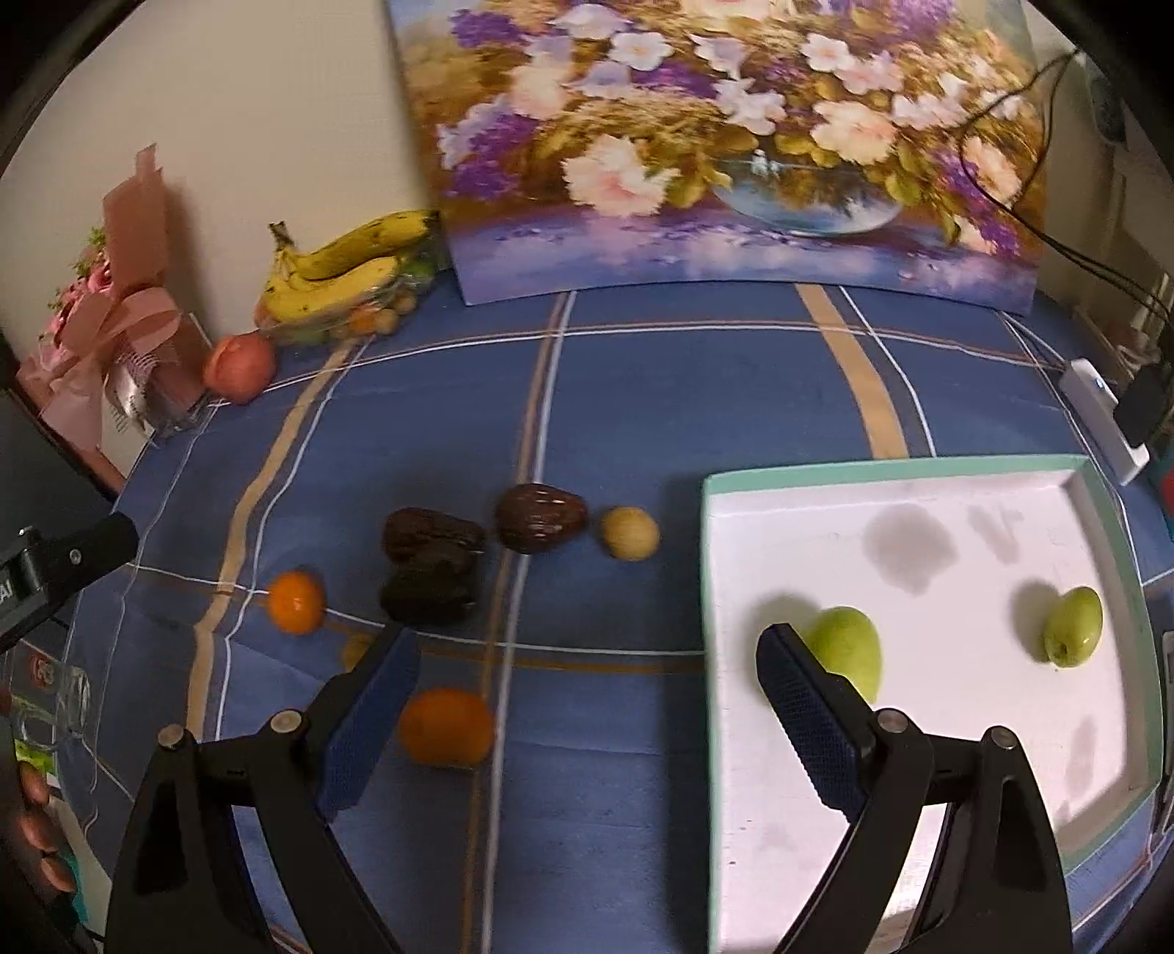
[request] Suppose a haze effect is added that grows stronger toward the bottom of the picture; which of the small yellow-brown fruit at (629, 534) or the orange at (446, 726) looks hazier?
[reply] the orange
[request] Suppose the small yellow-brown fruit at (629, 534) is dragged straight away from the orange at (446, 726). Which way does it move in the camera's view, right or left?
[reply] right
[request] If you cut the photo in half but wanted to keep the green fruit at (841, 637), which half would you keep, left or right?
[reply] right
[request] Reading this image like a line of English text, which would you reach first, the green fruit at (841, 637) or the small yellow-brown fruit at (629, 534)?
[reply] the small yellow-brown fruit
